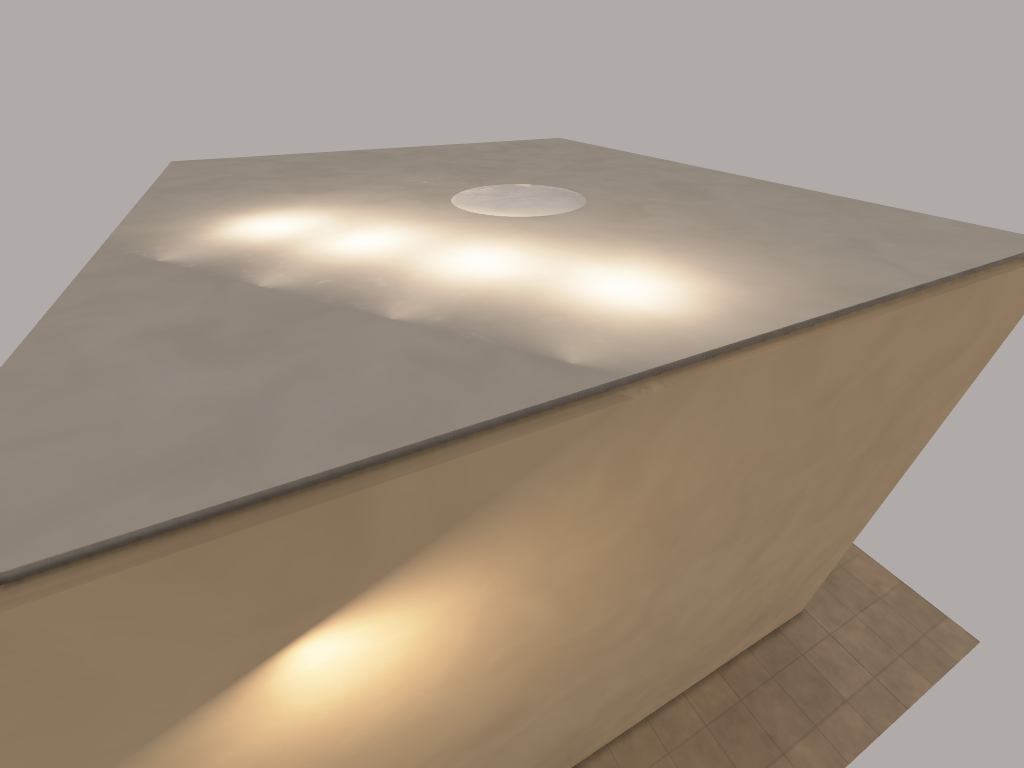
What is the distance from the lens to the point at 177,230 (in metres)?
1.80

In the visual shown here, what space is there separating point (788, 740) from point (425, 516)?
10.437 ft

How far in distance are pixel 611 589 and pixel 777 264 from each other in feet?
4.00

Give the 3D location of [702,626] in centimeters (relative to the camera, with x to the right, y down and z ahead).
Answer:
(94.0, 119.7, 215.8)

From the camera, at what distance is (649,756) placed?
2.55 m

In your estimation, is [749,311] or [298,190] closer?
[749,311]

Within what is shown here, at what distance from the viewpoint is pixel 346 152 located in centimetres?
356.2

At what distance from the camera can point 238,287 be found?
1322mm

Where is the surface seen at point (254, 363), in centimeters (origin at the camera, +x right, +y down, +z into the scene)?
(-57.6, -4.6, 97.7)

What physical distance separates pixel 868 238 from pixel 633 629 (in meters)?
1.79

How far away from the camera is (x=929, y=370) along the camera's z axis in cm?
166.4

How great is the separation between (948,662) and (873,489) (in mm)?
1867

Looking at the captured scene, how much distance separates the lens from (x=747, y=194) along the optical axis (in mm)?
2354

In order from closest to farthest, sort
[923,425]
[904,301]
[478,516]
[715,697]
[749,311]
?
[478,516], [749,311], [904,301], [923,425], [715,697]

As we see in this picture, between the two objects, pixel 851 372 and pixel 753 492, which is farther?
pixel 753 492

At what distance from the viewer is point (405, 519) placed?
2.585 feet

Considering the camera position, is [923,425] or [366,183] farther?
[366,183]

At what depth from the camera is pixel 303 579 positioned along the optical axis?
2.467 ft

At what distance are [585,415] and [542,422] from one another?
0.09m

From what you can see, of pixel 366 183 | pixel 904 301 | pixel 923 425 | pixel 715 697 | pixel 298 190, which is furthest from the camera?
pixel 715 697

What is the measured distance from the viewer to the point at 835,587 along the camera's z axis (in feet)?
11.14

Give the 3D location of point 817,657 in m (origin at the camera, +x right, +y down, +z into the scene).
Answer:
(2.088, 1.869, 2.988)

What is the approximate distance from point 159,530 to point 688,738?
3.17 metres
